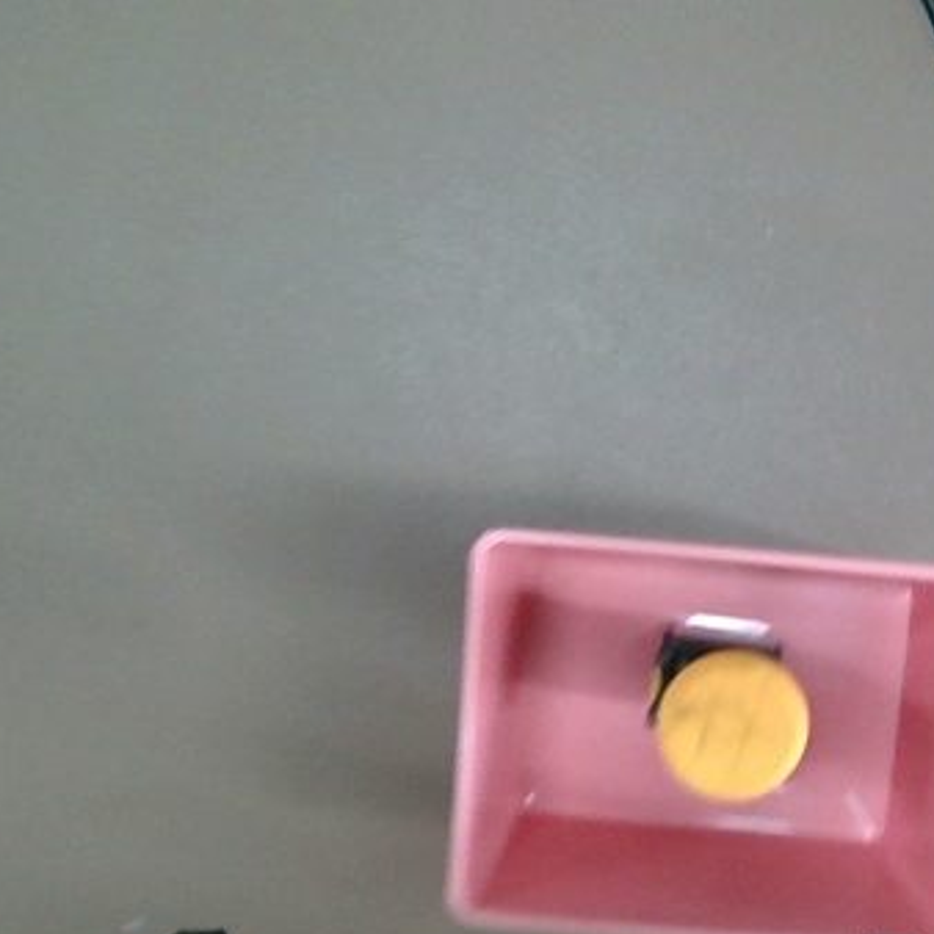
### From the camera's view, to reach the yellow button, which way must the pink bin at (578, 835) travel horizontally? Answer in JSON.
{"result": "right"}

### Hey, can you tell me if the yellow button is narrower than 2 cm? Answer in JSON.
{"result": false}

